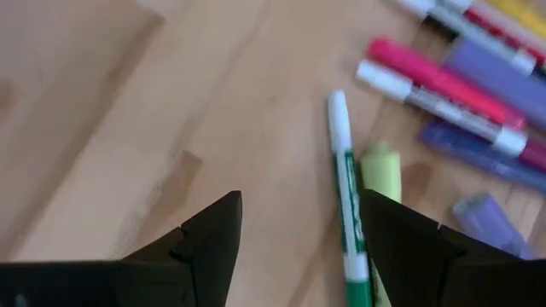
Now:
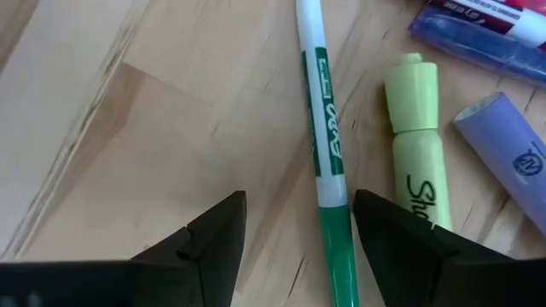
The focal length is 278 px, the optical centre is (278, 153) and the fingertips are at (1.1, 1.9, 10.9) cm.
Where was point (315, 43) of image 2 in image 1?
[344, 148]
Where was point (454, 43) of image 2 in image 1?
[453, 150]
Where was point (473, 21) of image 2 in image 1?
[467, 134]
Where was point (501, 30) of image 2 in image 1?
[488, 142]
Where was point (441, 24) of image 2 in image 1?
[443, 134]
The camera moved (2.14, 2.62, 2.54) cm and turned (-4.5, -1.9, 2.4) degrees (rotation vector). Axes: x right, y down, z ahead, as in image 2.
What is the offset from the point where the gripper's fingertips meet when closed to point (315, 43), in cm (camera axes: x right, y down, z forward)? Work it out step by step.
Match in image 1: (344, 148)
Lens distortion: small
Corrected for the turn = (344, 148) rotated by (4.5, 1.9, -2.4) degrees = (353, 123)
Disparity in y = 123 - 43 = 80 px
Pixels from centre = 123 - 153 = -30 px
Depth = (focal length * move down - pixels from centre * move ahead) / disparity = (278 * 2.62 - (-30) * 2.54) / 80 = (728.36 - (-76.2)) / 80 = 804.56 / 80 = 10.1 cm
Right of the camera = (x - centre x) * depth / focal length = (315 - 278) * 10.1 / 278 = 1.3 cm
Down from the camera = (y - centre y) * depth / focal length = (43 - 153) * 10.1 / 278 = -4.0 cm
From the fingertips = (right, down, depth) - fingertips = (1.3, -4.0, 10.1) - (1.1, 1.9, 10.9) = (0.2, -5.9, -0.8) cm
Is that point where the fingertips would close? no
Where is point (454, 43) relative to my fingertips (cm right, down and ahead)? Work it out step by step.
Match in image 1: (453, 150)
Lens distortion: small
Corrected for the turn = (453, 150) rotated by (4.5, 1.9, -2.4) degrees = (466, 120)
Disparity in y = 120 - 43 = 77 px
Pixels from centre = 120 - 153 = -33 px
Depth = (focal length * move down - pixels from centre * move ahead) / disparity = (278 * 2.62 - (-33) * 2.54) / 77 = (728.36 - (-83.82)) / 77 = 812.18 / 77 = 10.5 cm
Right of the camera = (x - centre x) * depth / focal length = (454 - 278) * 10.5 / 278 = 6.6 cm
Down from the camera = (y - centre y) * depth / focal length = (43 - 153) * 10.5 / 278 = -4.2 cm
From the fingertips = (right, down, depth) - fingertips = (6.6, -4.2, 10.5) - (1.1, 1.9, 10.9) = (5.5, -6.1, -0.4) cm
Is that point where the fingertips would close? no
